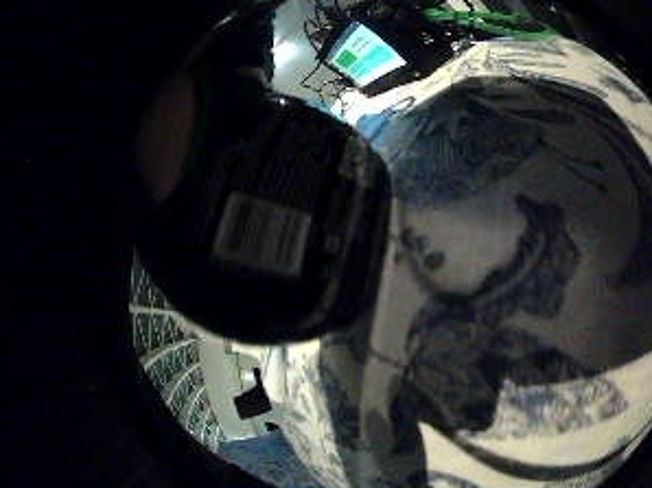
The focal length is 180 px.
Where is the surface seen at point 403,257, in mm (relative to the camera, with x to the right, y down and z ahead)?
(31, 5, 67)

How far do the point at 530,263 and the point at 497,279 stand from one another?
0.01 meters

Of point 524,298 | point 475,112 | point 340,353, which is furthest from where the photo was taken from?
point 340,353

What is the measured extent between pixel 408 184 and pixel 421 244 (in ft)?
0.10

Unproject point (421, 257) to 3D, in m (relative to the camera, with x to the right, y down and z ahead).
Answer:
(0.035, 0.005, 0.059)

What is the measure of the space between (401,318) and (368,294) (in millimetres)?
23

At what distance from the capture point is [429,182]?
2.46 inches

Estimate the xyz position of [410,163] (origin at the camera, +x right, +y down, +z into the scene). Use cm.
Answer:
(4.0, -4.2, 7.7)

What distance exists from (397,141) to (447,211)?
0.221 ft

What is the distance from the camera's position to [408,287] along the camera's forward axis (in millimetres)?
62

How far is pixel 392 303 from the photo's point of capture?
0.07 meters

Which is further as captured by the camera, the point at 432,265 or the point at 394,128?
the point at 394,128

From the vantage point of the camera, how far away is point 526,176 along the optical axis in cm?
2.6

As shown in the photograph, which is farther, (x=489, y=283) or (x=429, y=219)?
(x=429, y=219)

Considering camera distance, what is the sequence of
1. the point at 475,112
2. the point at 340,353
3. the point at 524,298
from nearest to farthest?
the point at 524,298 → the point at 475,112 → the point at 340,353

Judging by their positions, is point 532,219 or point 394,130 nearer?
point 532,219

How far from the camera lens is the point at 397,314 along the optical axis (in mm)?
64

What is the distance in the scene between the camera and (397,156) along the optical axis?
8.9 cm

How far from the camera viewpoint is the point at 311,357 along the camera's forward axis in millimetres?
129

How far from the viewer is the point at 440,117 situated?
0.06 meters

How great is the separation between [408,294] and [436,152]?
6.4cm

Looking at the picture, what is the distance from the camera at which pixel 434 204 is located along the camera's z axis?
58mm

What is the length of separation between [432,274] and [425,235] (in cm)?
1.6
